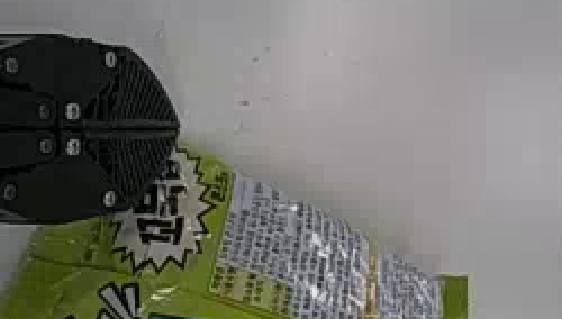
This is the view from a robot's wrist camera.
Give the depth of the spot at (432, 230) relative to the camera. around 34.2cm
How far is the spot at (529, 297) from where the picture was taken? around 41.7cm
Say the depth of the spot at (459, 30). around 36.9cm
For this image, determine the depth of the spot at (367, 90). around 30.6cm
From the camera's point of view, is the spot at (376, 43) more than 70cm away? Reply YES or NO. NO
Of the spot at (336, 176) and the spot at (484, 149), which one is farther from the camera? the spot at (484, 149)
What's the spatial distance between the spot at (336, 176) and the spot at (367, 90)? around 6.0cm
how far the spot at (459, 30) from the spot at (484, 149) around 9.8cm
